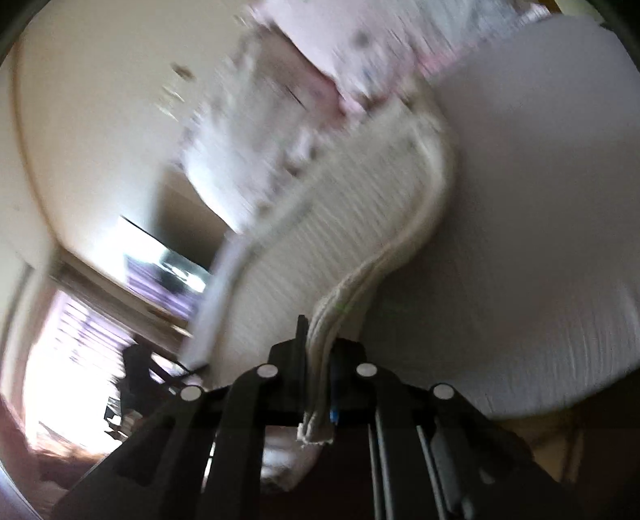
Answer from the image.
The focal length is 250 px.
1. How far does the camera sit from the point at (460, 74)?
Around 24.4 centimetres.
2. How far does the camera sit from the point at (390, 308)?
Around 19.5 centimetres.
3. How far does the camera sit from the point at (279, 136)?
Around 47.1 centimetres.
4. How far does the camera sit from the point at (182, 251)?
Around 127.0 centimetres.
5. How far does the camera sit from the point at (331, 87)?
Around 41.7 centimetres.
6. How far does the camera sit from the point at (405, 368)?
Around 15.6 centimetres.
